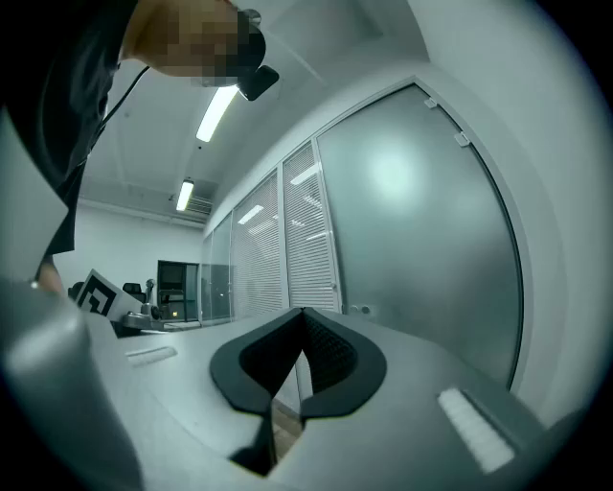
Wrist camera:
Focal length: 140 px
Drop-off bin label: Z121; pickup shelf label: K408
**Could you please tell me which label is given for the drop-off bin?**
The drop-off bin label is Z121.

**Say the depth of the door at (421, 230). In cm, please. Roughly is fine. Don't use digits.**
fifty-one centimetres

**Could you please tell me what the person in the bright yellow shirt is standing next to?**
The person's top is actually black rather than bright yellow, and they are standing beside the gripper at the left.

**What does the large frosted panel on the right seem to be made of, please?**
Frosted glass

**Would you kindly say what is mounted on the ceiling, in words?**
Long, glowing white lights are mounted on the ceiling.

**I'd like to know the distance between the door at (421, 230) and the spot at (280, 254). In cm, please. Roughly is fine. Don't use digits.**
ninety-four centimetres

